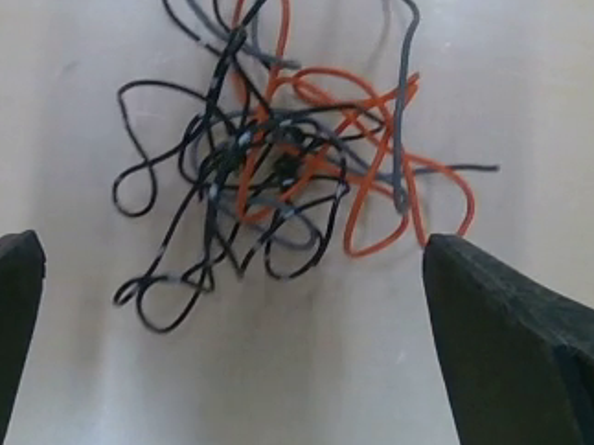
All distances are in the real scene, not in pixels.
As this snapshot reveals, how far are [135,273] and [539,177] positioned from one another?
0.12 metres

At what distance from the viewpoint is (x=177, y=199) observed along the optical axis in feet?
0.66

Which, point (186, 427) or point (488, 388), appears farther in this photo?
point (186, 427)

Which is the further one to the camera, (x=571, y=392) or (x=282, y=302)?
(x=282, y=302)

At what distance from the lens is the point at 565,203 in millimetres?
217

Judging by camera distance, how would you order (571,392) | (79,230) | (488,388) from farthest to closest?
(79,230)
(488,388)
(571,392)

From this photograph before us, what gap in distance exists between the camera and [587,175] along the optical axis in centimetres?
21.8

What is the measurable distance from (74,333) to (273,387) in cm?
5.7

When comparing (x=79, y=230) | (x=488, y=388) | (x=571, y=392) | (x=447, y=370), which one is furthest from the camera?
(x=79, y=230)

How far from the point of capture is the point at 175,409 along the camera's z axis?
201 mm

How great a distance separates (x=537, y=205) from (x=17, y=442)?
0.16m

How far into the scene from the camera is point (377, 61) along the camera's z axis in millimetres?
210

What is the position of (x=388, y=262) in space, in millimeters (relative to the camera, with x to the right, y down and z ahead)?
(26, 11, 210)

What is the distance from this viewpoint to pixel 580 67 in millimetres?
218

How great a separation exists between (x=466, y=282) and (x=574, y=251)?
0.10 meters

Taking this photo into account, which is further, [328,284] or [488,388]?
[328,284]

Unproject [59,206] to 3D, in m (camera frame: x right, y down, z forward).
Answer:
(-0.066, -0.004, 0.198)

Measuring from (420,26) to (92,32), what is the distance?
0.314ft

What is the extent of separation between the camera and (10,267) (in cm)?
13.1

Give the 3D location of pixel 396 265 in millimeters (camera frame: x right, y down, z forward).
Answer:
(28, 12, 210)

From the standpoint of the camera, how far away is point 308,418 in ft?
0.68

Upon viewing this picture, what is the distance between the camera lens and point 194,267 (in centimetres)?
20.2

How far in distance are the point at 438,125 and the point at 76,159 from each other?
105mm
